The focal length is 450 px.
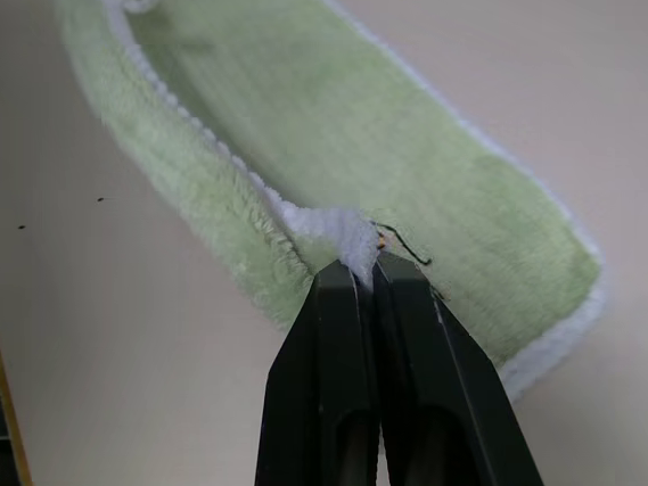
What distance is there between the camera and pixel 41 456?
0.161m

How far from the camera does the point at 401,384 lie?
63mm

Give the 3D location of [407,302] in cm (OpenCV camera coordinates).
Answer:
(1.3, 0.9, 7.1)

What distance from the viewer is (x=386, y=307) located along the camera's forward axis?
0.073 m

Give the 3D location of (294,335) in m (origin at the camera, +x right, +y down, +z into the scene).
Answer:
(-0.005, 0.015, 0.072)

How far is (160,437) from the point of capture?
159 mm

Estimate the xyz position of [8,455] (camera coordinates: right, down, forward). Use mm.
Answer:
(-117, 79, 164)

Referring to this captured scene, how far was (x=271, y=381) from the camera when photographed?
0.212ft

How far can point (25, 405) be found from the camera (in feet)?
0.562

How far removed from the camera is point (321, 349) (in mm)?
64

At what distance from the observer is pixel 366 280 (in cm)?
8.5

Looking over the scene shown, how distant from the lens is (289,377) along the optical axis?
6.5 centimetres

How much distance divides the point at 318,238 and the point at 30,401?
149mm
